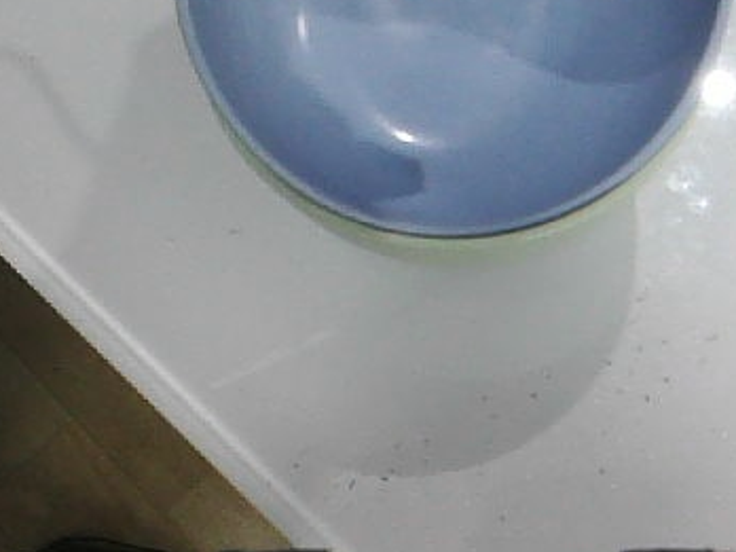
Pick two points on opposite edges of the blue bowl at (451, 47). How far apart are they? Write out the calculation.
Physical size ≈ 12.6 cm
Opposite edges: (191, 51), (707, 51)
Size in the image = 707 - 191 = 516 px
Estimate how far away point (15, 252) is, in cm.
32.1
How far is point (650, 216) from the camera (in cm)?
31.5
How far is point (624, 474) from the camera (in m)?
0.29
